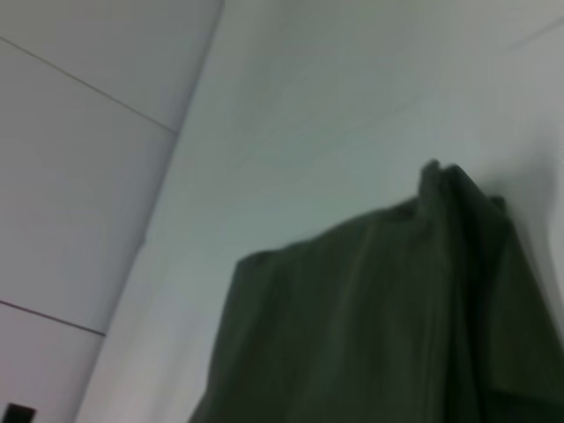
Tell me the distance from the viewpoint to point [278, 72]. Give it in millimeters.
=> 711 mm
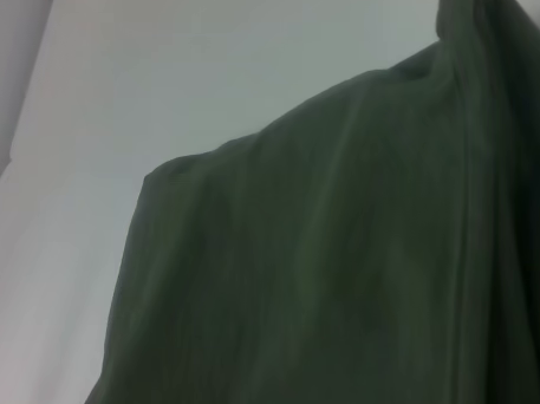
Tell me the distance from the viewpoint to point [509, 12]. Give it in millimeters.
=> 245 mm
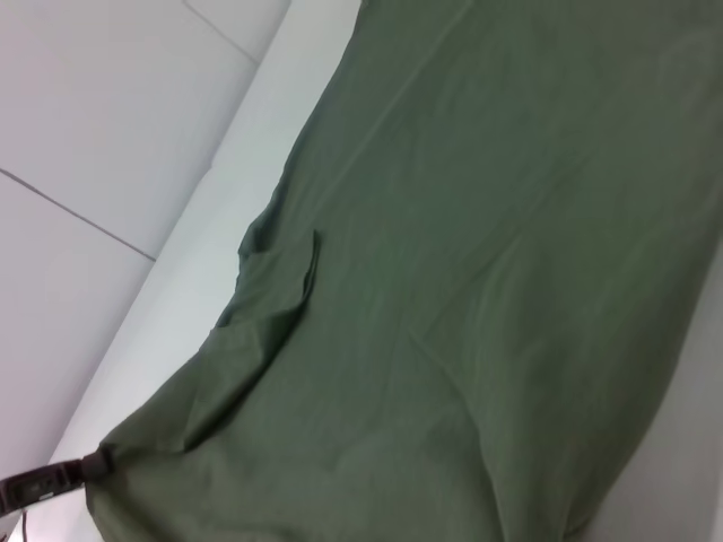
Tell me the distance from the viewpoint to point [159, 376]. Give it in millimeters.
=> 715 mm
